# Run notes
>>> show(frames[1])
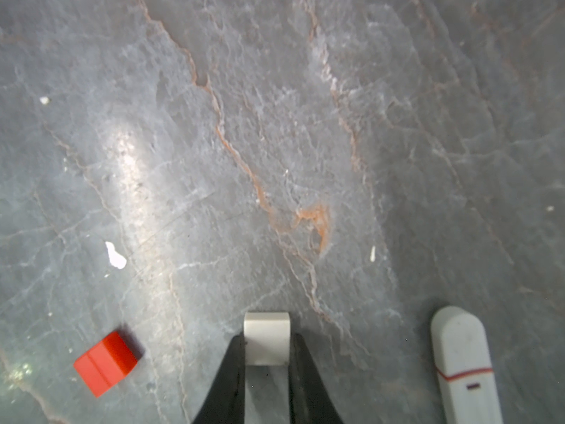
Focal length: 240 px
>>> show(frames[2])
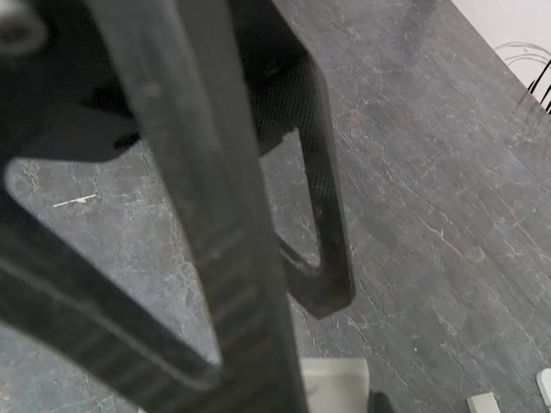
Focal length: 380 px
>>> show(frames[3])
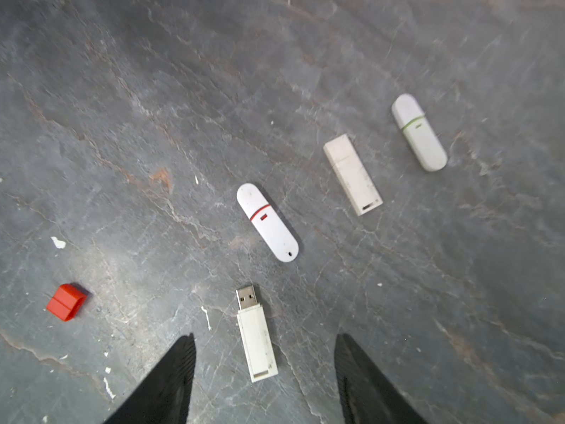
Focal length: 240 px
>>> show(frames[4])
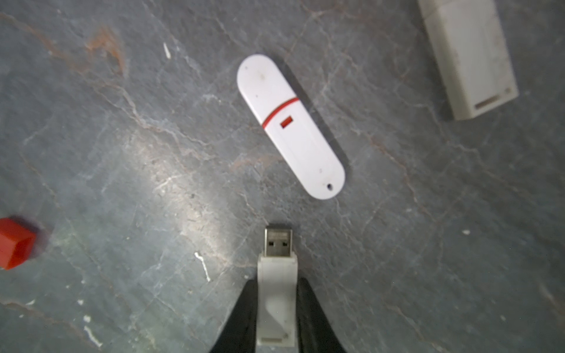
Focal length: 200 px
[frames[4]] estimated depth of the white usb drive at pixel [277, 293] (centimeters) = 8.9
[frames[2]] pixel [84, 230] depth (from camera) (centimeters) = 27.8
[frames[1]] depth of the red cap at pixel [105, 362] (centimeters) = 8.7
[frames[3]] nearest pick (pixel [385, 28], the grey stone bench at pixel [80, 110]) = grey stone bench at pixel [80, 110]
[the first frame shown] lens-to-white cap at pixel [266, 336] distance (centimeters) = 9.1
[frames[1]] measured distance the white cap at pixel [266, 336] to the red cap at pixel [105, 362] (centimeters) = 6.3
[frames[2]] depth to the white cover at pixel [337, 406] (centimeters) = 9.1
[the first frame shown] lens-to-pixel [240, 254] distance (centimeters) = 9.6
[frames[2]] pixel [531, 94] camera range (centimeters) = 47.2
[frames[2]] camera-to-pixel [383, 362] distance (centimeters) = 25.1
